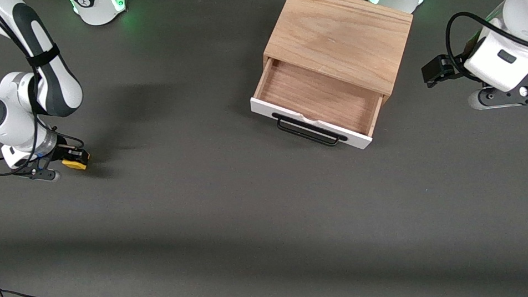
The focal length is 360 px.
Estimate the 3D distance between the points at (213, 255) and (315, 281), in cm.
28.1
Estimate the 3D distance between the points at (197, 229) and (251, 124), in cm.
34.8
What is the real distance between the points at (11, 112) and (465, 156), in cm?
117.3
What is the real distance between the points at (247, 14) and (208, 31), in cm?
14.6
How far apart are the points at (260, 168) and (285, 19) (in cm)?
42.9
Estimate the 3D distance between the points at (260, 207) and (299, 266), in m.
0.186
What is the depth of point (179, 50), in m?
1.220
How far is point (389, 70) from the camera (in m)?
0.924
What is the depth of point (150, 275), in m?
0.976
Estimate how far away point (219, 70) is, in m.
1.186
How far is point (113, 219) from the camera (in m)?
1.029
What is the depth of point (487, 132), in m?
1.070
